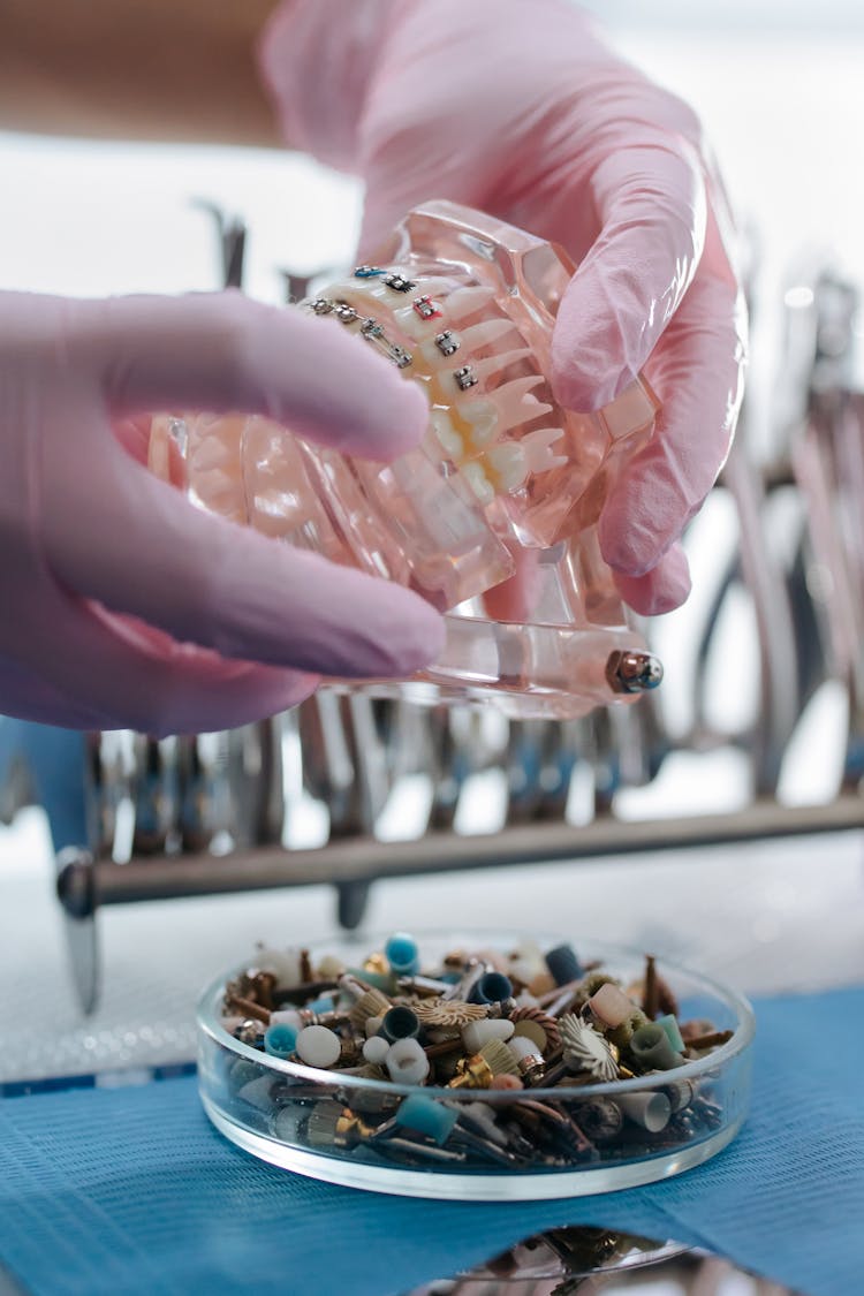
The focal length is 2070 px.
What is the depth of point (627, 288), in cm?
37.1
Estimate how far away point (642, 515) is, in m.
0.374
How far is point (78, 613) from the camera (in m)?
0.333
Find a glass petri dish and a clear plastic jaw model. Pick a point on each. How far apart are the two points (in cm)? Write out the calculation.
Glass petri dish: at (485, 1118), depth ≈ 35.9 cm
Clear plastic jaw model: at (461, 475), depth ≈ 34.4 cm
Gap in the image plane ≈ 11.0 cm
Depth gap = 35.9 - 34.4 = 1.5 cm
Total distance = √(gap in the image plane² + depth gap²) = √(11.0² + 1.5²) = 11.1 cm
